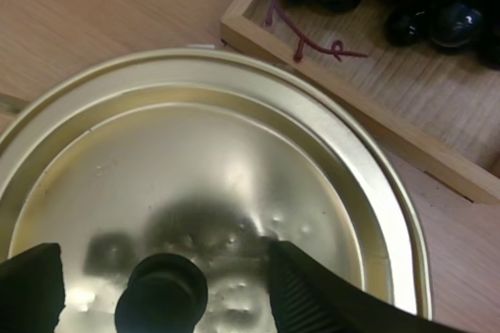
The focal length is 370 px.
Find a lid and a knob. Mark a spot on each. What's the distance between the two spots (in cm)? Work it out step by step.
Lid: pixel (179, 167), depth ~ 13.4 cm
Knob: pixel (160, 306), depth ~ 10.3 cm
Gap in the image plane ~ 3.9 cm
Depth gap = 13.4 - 10.3 = 3.1 cm
Total distance = sqrt(gap in the image plane**2 + depth gap**2) = sqrt(3.9**2 + 3.1**2) = 5.0 cm
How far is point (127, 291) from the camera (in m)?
0.106
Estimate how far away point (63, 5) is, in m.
0.215
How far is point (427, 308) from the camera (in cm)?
11.9
